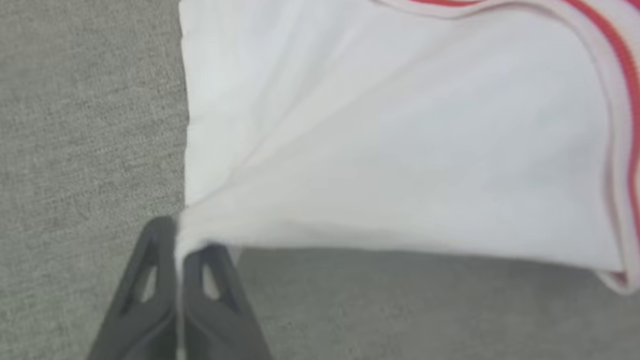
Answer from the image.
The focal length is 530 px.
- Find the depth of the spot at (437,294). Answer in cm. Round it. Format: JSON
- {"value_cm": 15}
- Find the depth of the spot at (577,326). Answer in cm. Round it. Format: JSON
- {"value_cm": 16}
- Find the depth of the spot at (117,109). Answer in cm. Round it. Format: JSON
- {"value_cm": 16}
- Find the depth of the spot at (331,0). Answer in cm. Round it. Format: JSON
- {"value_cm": 18}
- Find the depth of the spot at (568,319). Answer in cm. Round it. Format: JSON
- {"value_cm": 16}
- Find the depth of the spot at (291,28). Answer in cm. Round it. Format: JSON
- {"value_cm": 17}
